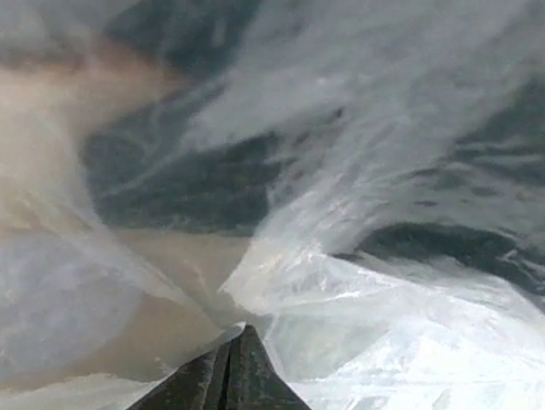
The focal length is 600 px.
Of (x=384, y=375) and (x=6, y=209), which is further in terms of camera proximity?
(x=384, y=375)

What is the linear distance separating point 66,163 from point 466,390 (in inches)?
7.04

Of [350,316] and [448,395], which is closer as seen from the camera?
[350,316]

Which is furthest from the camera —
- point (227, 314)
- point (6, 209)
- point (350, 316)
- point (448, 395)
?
point (448, 395)

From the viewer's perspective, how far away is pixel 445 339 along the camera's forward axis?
8.08 inches

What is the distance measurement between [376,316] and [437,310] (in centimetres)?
2.3

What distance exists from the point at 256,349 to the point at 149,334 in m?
0.041

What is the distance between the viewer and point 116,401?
146mm

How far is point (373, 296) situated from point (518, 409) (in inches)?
5.28

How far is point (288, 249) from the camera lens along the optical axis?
15.6cm

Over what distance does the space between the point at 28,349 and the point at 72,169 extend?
0.135 feet

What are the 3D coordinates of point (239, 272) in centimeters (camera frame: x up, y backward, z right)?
(-1.7, -15.3, -0.9)

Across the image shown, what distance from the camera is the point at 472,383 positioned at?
0.226m

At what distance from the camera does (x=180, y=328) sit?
0.498 feet

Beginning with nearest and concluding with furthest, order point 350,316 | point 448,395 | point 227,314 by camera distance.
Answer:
1. point 227,314
2. point 350,316
3. point 448,395

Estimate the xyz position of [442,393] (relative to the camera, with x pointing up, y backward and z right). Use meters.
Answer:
(-0.071, -0.221, 0.064)

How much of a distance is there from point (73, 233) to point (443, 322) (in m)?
0.127

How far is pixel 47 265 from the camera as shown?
0.414 ft

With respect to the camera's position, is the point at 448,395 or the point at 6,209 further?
the point at 448,395

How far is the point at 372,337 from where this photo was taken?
0.188 m

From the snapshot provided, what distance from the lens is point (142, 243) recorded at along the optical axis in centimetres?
13.9

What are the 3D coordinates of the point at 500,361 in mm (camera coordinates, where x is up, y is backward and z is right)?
(-60, -224, 87)

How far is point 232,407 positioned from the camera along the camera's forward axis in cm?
9.1
